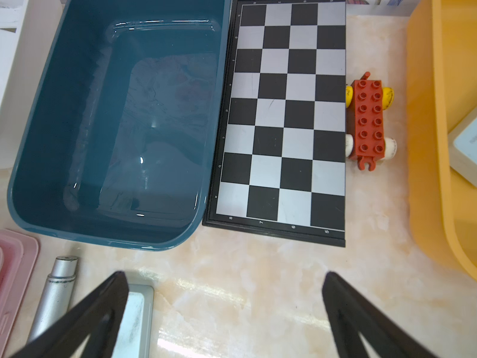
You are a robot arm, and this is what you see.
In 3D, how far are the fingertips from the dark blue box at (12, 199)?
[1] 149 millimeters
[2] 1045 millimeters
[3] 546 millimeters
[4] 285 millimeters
[4] 285 millimeters
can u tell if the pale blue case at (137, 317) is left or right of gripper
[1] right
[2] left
[2] left
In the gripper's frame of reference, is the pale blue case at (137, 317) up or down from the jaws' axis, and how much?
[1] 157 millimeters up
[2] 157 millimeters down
[2] 157 millimeters down
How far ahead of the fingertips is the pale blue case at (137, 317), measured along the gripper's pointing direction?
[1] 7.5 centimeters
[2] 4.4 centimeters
[1] 7.5 centimeters
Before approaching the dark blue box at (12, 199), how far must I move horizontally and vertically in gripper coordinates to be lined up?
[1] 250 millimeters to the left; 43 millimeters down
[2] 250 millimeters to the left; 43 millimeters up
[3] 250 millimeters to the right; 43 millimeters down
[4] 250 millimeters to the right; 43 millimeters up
[1] 250 millimeters to the left; 43 millimeters down
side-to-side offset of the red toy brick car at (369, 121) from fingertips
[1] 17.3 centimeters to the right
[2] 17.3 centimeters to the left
[1] 17.3 centimeters to the right
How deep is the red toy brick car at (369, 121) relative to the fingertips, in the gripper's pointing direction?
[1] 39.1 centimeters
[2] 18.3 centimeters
[2] 18.3 centimeters
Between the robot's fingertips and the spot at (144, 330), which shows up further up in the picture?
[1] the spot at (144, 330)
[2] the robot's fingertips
[2] the robot's fingertips
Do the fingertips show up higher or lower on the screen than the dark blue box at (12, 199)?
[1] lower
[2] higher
[1] lower
